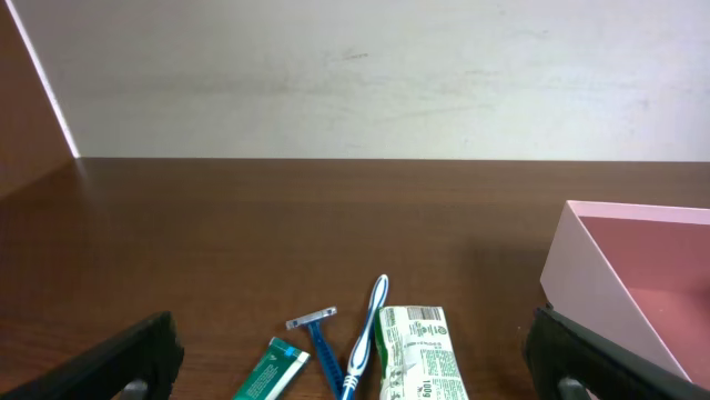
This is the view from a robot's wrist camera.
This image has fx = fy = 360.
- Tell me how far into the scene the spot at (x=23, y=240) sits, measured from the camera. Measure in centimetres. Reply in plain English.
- Roughly 43.0 cm.
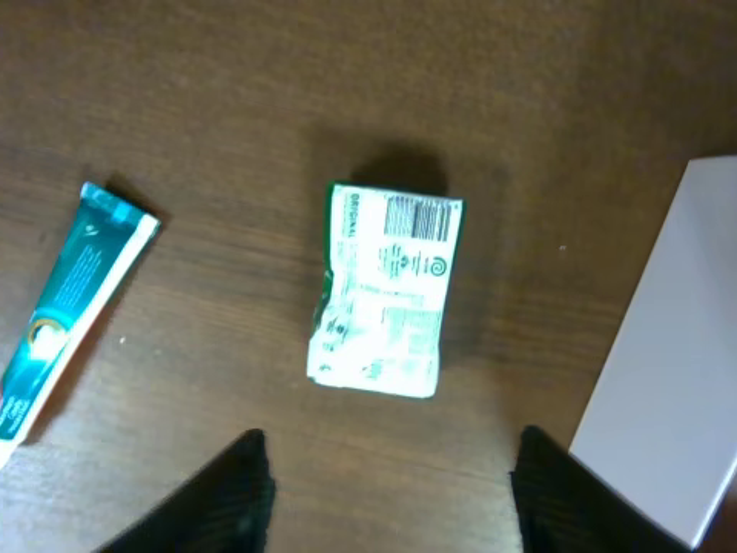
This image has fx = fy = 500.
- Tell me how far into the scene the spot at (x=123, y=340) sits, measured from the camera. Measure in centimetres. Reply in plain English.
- Roughly 24.4 cm.
